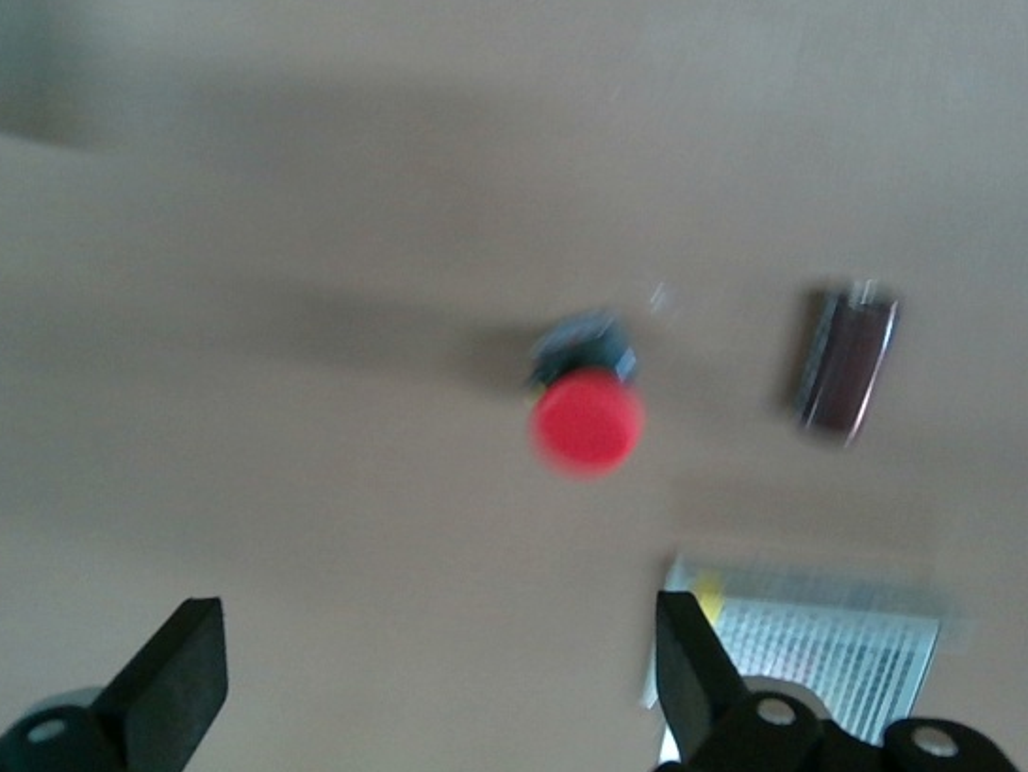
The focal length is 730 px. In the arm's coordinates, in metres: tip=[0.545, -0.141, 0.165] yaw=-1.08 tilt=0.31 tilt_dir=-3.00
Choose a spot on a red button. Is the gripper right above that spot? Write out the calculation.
Red button: at (587, 421)
Where the gripper would land: (509, 323)
Error right in the picture: about 0.035 m
Error up in the picture: about -0.012 m
Picture right, in the arm's axes = (cos(yaw), sin(yaw)) = (cos(-1.08), sin(-1.08)) = (0.471, -0.882)
Picture up, in the arm's axes = (-sin(yaw), cos(yaw)) = (0.882, 0.471)
Move = error right * picture right + error up * picture up = 0.035 * (0.471, -0.882) + (-0.012) * (0.882, 0.471) = (0.006, -0.037) m
New position = tip + move = (0.545, -0.141) + (0.006, -0.037) = (0.551, -0.178) m
Length of the move = sqrt(0.006^2 + (-0.037)^2) = 0.037 m
Lined up (within 0.02 m)? 0.037 >= 0.02, so no
